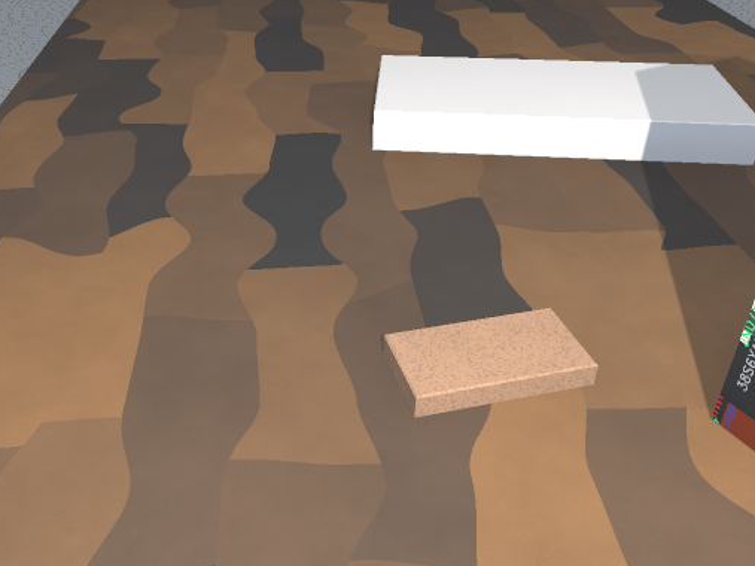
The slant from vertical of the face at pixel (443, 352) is 90°.
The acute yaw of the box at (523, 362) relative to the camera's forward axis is 72°.
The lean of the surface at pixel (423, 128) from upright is 0°.
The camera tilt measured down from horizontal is 34°.
